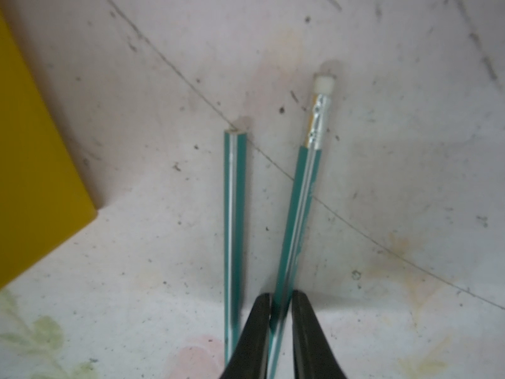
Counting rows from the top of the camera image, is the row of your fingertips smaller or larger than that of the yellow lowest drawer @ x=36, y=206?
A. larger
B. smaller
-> A. larger
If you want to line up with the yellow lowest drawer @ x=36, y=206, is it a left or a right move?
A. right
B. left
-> B. left
